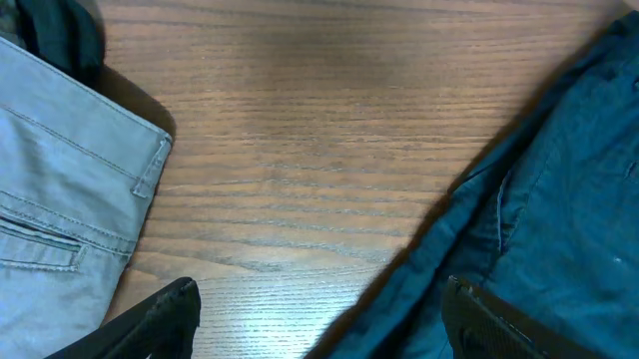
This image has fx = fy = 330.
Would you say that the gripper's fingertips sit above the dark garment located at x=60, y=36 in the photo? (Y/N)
N
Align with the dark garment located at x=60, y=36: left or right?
left
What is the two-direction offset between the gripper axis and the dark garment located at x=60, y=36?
176 mm to the left, 64 mm up
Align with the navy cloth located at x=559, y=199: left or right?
right
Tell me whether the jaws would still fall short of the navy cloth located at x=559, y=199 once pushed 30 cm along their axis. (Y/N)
N
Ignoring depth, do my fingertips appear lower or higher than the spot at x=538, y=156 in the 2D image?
lower
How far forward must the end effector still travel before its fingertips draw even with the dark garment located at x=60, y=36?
roughly 165 mm
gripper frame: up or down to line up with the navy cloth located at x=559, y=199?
down
